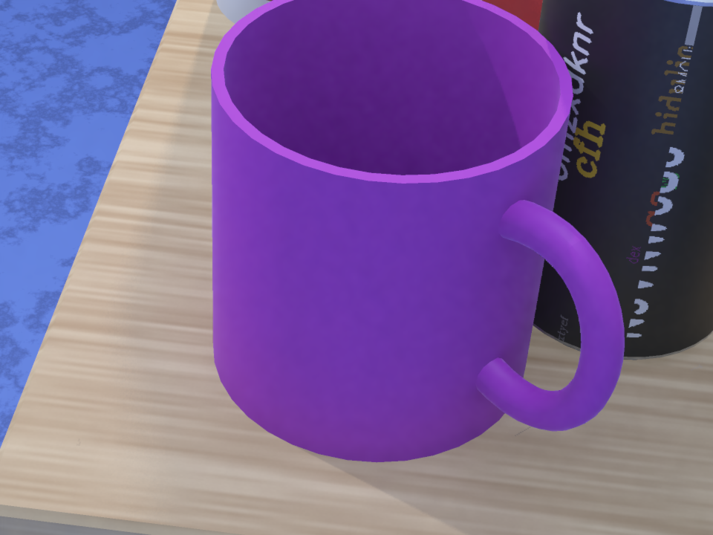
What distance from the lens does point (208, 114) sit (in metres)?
0.516

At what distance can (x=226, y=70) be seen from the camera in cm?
38.2

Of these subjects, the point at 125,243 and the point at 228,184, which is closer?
the point at 228,184

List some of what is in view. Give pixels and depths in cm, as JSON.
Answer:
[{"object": "mug", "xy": [394, 262], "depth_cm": 35.7}]

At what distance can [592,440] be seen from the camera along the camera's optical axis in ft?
1.350

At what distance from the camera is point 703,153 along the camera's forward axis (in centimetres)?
38.5

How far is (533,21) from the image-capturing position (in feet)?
1.808

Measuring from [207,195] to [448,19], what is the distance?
0.365 ft

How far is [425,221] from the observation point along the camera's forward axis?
13.78 inches

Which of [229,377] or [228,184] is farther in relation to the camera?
[229,377]

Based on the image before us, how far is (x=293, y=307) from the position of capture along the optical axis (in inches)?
14.71

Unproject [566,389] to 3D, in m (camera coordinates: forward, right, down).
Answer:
(0.370, 0.050, 0.029)

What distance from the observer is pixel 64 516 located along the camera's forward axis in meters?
0.383

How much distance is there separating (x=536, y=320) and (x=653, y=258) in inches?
1.73

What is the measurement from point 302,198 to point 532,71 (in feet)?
0.264

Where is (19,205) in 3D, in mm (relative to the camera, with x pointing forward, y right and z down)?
(1910, -417, -77)

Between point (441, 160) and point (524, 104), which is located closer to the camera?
point (524, 104)

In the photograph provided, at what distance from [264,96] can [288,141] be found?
0.070ft
